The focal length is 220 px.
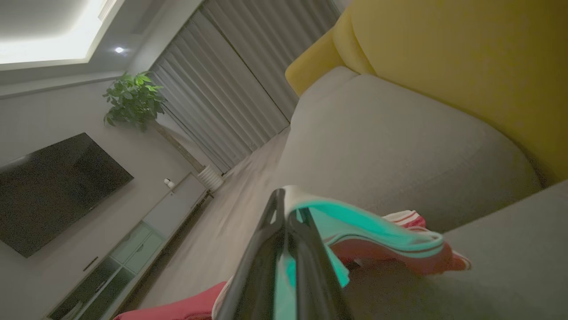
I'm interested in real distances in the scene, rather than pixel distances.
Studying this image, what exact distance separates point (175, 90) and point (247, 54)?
4.454 ft

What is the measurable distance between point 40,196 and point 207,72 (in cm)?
259.2

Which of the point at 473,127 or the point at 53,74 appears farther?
the point at 53,74

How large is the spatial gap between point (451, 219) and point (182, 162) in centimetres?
365.4

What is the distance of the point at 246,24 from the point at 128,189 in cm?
269.6

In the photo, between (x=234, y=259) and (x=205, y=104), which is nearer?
(x=234, y=259)

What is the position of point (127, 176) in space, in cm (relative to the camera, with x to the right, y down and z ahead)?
(-187.7, -1.8, 257.9)

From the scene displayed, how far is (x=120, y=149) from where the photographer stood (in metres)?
2.72

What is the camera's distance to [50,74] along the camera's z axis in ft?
7.97

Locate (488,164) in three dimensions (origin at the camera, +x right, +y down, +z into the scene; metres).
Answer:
(0.312, -0.020, 0.325)

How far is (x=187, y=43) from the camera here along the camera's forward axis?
324.3 centimetres

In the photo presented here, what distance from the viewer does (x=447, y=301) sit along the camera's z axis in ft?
0.57

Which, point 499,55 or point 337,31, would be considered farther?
point 337,31

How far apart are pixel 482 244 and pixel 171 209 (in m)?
2.77

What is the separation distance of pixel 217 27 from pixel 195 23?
0.33 metres

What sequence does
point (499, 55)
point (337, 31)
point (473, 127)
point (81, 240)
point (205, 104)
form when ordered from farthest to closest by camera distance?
point (205, 104)
point (81, 240)
point (337, 31)
point (473, 127)
point (499, 55)

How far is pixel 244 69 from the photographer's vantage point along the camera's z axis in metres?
3.33

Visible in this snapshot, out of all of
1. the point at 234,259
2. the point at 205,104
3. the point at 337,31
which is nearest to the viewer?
the point at 234,259

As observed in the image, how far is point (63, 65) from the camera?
2475mm

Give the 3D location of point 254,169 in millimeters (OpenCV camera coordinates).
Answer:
(-392, -113, 2879)

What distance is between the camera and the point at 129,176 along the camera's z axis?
2.60 meters

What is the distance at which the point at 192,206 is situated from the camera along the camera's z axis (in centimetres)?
278.4

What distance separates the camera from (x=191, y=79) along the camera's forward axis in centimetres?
348.6
